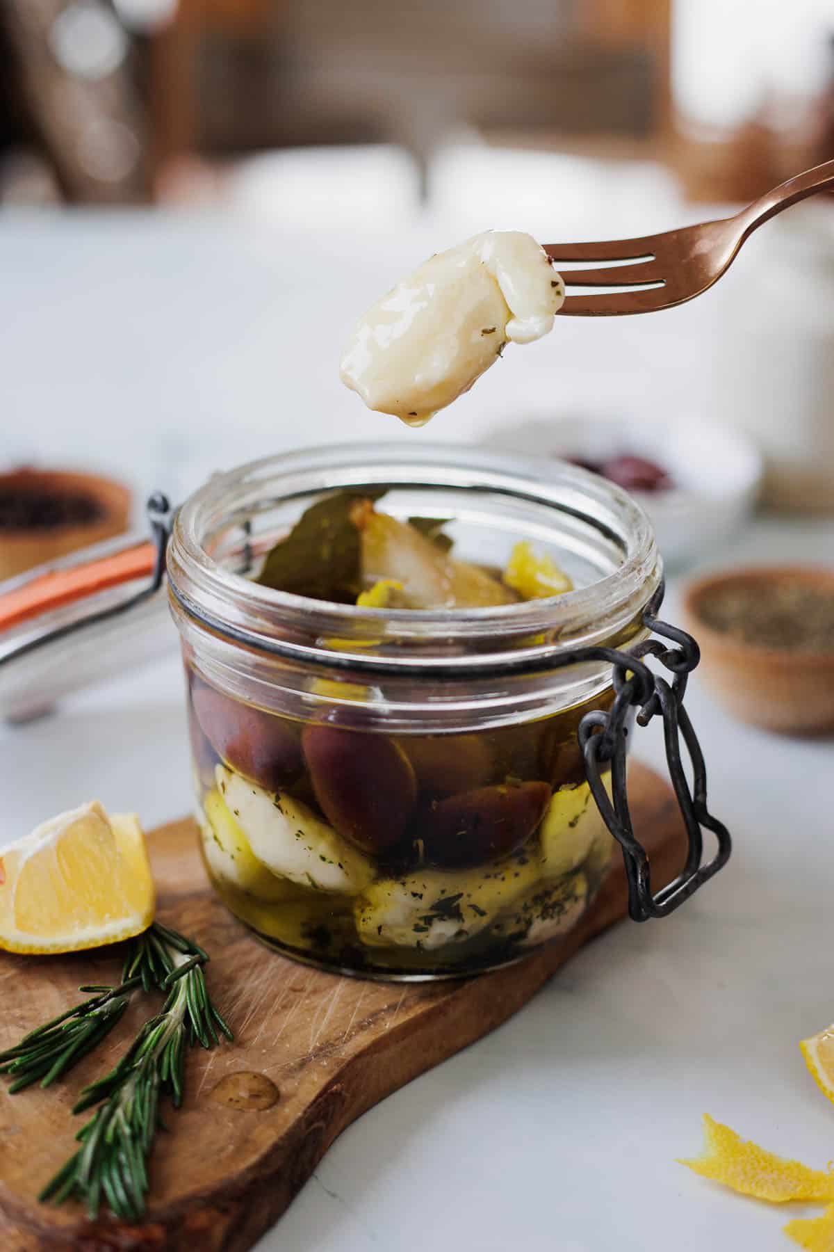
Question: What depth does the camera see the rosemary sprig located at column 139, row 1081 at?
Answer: 36 cm

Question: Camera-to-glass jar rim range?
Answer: 36 cm

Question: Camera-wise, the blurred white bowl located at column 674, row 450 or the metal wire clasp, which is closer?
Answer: The metal wire clasp

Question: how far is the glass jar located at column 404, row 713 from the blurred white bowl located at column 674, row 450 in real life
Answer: 32 cm

